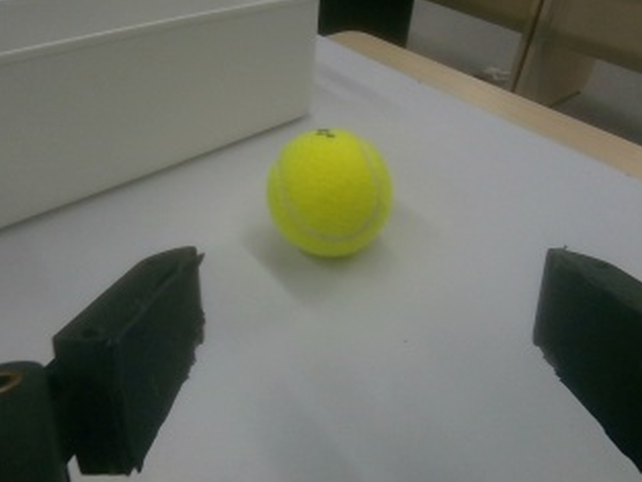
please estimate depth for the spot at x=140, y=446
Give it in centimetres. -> 7.1 centimetres
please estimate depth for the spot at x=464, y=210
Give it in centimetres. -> 28.2 centimetres
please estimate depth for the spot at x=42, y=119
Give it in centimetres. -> 23.6 centimetres
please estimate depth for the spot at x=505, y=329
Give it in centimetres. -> 21.5 centimetres
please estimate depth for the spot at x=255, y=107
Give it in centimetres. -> 32.3 centimetres
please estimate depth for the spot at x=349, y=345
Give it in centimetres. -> 20.8 centimetres
